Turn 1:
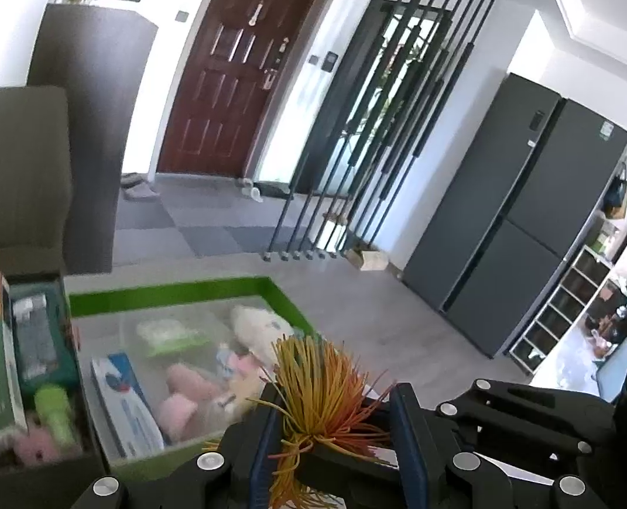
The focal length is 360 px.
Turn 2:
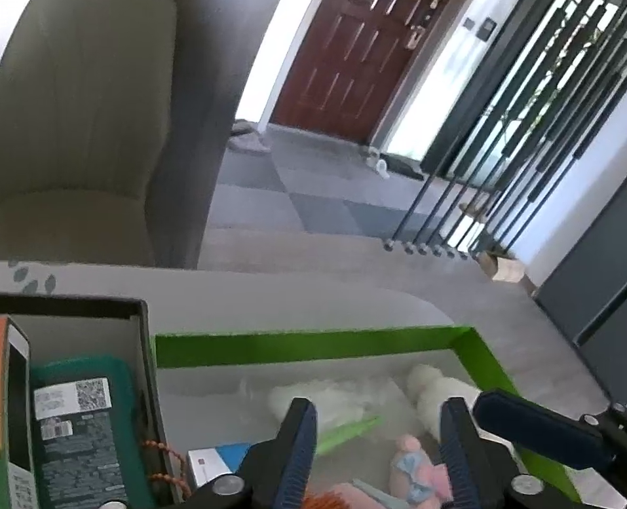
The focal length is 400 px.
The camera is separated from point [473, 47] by 9 ft.
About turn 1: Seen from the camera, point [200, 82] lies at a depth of 9 ft.
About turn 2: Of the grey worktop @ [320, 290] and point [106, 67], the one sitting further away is point [106, 67].
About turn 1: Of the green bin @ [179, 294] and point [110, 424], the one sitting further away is the green bin @ [179, 294].
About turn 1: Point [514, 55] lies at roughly 6 ft from the camera.
